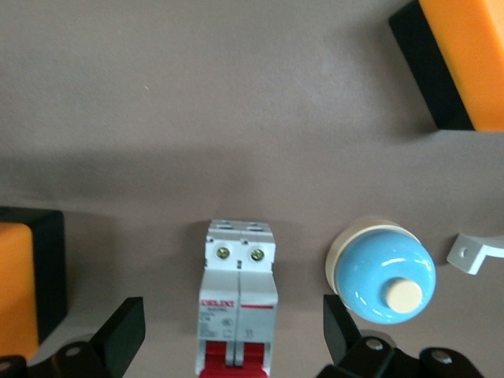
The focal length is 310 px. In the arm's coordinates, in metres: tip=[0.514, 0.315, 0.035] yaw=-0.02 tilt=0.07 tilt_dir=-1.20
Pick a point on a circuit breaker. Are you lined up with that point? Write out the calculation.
Circuit breaker: pixel (239, 292)
Where the gripper would land: (233, 301)
Error right in the image ≈ 0.003 m
Error up in the image ≈ 0.015 m
Image right, in the arm's axes = (cos(yaw), sin(yaw)) = (cos(-0.02), sin(-0.02)) = (1.000, -0.020)
Image up, in the arm's axes = (-sin(yaw), cos(yaw)) = (0.020, 1.000)
Move = error right × image right + error up × image up = 0.003 × (1.000, -0.020) + 0.015 × (0.020, 1.000) = (0.003, 0.015) m
Goal = tip + move = (0.514, 0.315) + (0.003, 0.015) = (0.517, 0.330) m
Length of the move = √(0.003² + 0.015²) = 0.015 m
Lined up (within 0.02 m)? 0.015 < 0.02, so yes
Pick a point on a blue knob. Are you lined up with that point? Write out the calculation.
Blue knob: pixel (383, 272)
Where the gripper would land: (233, 301)
Error right in the image ≈ 0.083 m
Error up in the image ≈ 0.012 m
Image right, in the arm's axes = (cos(yaw), sin(yaw)) = (cos(-0.02), sin(-0.02)) = (1.000, -0.020)
Image up, in the arm's axes = (-sin(yaw), cos(yaw)) = (0.020, 1.000)
Move = error right × image right + error up × image up = 0.083 × (1.000, -0.020) + 0.012 × (0.020, 1.000) = (0.083, 0.010) m
Goal = tip + move = (0.514, 0.315) + (0.083, 0.010) = (0.597, 0.325) m
Length of the move = √(0.083² + 0.010²) = 0.084 m
Lined up (within 0.02 m)? 0.084 ≥ 0.02, so no
